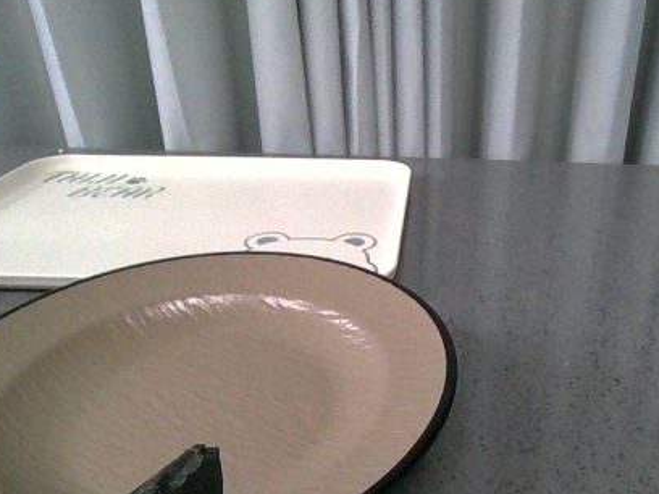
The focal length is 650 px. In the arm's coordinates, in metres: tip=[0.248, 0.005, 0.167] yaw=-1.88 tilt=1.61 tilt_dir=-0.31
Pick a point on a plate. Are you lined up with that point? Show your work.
Plate: at (142, 393)
Spot straight below the gripper: below the picture
Error right in the picture ≈ -0.143 m
Error up in the picture ≈ 0.177 m
Picture right, in the arm's axes = (cos(yaw), sin(yaw)) = (cos(-1.88), sin(-1.88)) = (-0.304, -0.953)
Picture up, in the arm's axes = (-sin(yaw), cos(yaw)) = (0.953, -0.304)
Move = error right × picture right + error up × picture up = -0.143 × (-0.304, -0.953) + 0.177 × (0.953, -0.304) = (0.212, 0.082) m
Goal = tip + move = (0.248, 0.005) + (0.212, 0.082) = (0.460, 0.087) m
Distance to move = √(0.212² + 0.082²) = 0.227 m
Lined up (within 0.02 m)? 0.227 ≥ 0.02, so no
